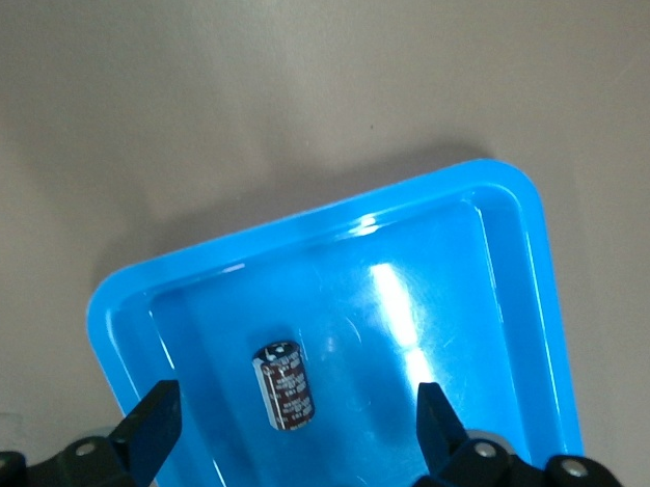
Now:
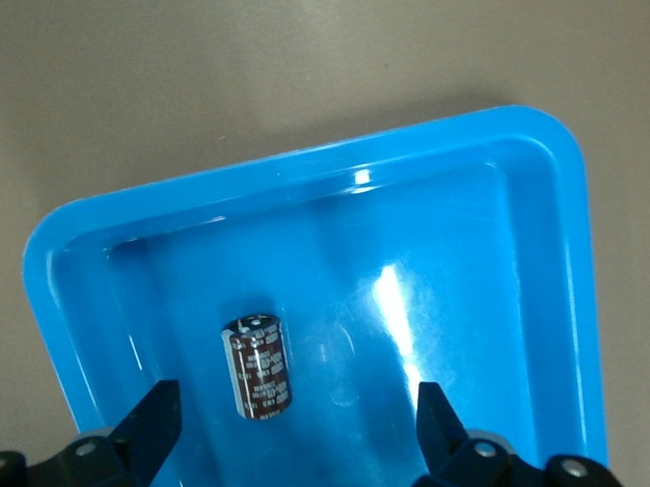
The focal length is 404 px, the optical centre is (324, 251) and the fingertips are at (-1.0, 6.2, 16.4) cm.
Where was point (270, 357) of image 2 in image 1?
[295, 378]
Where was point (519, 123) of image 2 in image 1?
[485, 173]
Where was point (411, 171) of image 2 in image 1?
[399, 214]
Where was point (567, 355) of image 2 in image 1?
[540, 353]
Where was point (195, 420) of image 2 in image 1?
[234, 432]
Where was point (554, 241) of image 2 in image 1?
[522, 262]
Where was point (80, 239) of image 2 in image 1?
[130, 298]
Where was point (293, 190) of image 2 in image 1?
[300, 241]
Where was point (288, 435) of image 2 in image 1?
[313, 440]
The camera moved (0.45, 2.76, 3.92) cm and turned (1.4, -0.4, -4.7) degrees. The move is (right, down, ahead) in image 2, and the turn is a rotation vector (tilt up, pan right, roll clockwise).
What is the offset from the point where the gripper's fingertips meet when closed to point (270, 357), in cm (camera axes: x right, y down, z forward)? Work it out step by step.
Match in image 1: (295, 378)
Lens distortion: small
Corrected for the turn = (295, 378) rotated by (-1.4, 0.4, 4.7) degrees = (287, 386)
Shift in y = 386 - 357 = 29 px
Pixels from centre = 386 - 251 = 135 px
Depth = (focal length * move down - pixels from centre * move ahead) / shift = (404 * 2.76 - 135 * 3.92) / 29 = (1115.04 - 529.2) / 29 = 585.84 / 29 = 20.2 cm
Right of the camera = (x - centre x) * depth / focal length = (270 - 324) * 20.2 / 404 = -2.7 cm
Down from the camera = (y - centre y) * depth / focal length = (357 - 251) * 20.2 / 404 = 5.3 cm
From the fingertips = (right, down, depth) - fingertips = (-2.7, 5.3, 20.2) - (-1.0, 6.2, 16.4) = (-1.7, -0.9, 3.8) cm
Between the fingers? no
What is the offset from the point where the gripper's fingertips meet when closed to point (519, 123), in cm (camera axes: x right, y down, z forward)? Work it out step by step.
Match in image 1: (485, 173)
Lens distortion: small
Corrected for the turn = (485, 173) rotated by (-1.4, 0.4, 4.7) degrees = (493, 197)
Shift in y = 197 - 123 = 74 px
Pixels from centre = 197 - 251 = -54 px
Depth = (focal length * move down - pixels from centre * move ahead) / shift = (404 * 2.76 - (-54) * 3.92) / 74 = (1115.04 - (-211.68)) / 74 = 1326.72 / 74 = 17.9 cm
Right of the camera = (x - centre x) * depth / focal length = (519 - 324) * 17.9 / 404 = 8.6 cm
Down from the camera = (y - centre y) * depth / focal length = (123 - 251) * 17.9 / 404 = -5.7 cm
From the fingertips = (right, down, depth) - fingertips = (8.6, -5.7, 17.9) - (-1.0, 6.2, 16.4) = (9.6, -11.9, 1.5) cm
Between the fingers? no
